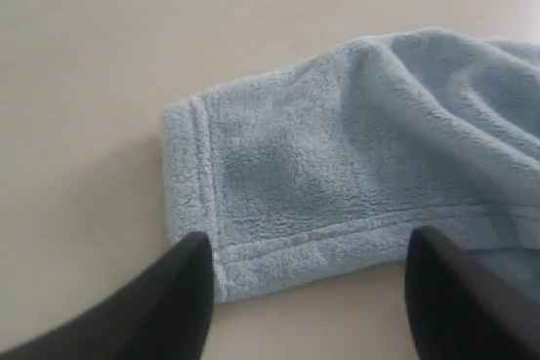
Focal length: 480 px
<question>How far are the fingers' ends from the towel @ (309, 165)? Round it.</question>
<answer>0.13 m</answer>
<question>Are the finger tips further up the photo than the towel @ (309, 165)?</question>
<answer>no</answer>
